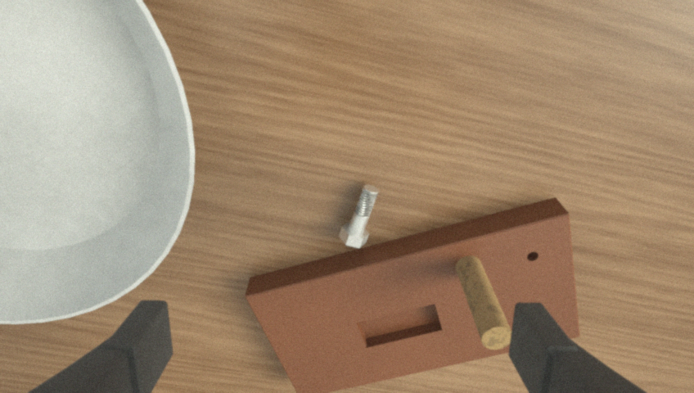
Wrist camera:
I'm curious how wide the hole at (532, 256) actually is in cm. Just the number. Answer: 0.4
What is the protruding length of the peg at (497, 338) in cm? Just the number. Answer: 3.6
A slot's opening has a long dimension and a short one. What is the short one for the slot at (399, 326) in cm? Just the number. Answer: 1.5
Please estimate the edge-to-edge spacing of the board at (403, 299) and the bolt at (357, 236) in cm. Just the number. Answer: 0.5
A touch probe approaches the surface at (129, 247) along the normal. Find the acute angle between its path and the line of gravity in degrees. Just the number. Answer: 52
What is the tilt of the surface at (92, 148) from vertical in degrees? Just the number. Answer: 90
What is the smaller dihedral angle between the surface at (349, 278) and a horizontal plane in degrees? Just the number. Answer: 0
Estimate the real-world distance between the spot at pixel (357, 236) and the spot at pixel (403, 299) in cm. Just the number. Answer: 3.3
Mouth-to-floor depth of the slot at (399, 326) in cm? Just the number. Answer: 0.5
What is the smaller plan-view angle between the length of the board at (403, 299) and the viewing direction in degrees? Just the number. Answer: 75
